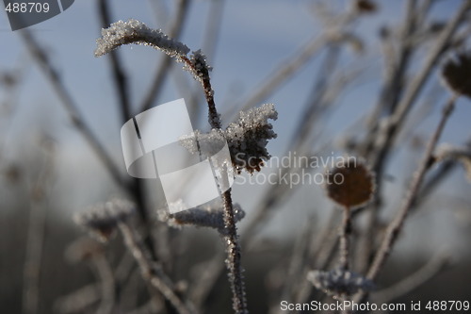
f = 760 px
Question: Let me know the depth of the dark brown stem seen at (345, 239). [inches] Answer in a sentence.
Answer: The estimated depth of the dark brown stem seen at (345, 239) from the camera is 15.2 in.

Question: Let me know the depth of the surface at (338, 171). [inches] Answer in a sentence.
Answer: The estimated depth of the surface at (338, 171) from the camera is 15.6 in.

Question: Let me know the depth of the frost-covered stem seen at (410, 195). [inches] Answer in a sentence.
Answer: The estimated depth of the frost-covered stem seen at (410, 195) from the camera is 16.6 in.

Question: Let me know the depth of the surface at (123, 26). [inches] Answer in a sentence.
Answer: The estimated depth of the surface at (123, 26) from the camera is 11.8 in.

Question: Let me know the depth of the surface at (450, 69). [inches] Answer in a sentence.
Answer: The estimated depth of the surface at (450, 69) from the camera is 17.7 in.

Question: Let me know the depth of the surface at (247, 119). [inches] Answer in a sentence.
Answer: The estimated depth of the surface at (247, 119) from the camera is 11.9 in.

